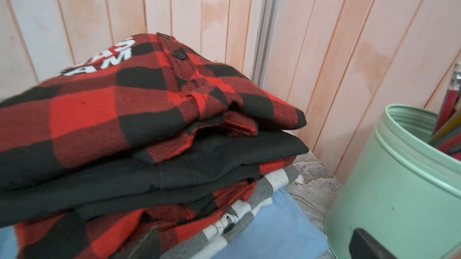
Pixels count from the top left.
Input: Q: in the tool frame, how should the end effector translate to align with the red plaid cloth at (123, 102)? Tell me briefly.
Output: 10.5 cm left and 3.5 cm up, roughly.
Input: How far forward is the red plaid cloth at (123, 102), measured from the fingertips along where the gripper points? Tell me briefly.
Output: Close to 8.3 cm.
